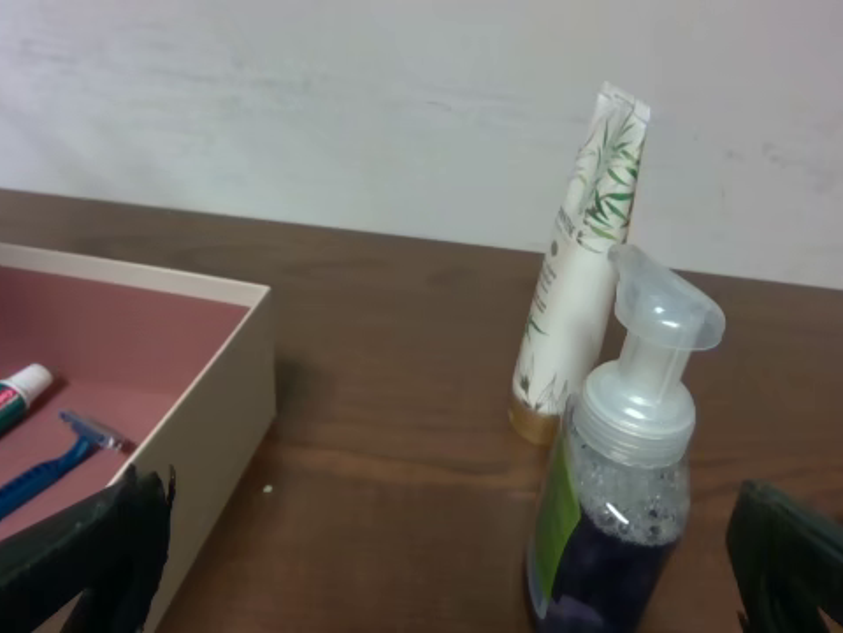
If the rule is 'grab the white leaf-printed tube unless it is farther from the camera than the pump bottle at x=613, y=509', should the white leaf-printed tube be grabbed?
No

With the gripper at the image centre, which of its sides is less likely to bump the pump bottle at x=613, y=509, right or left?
Left

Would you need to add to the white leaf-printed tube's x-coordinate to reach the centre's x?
No

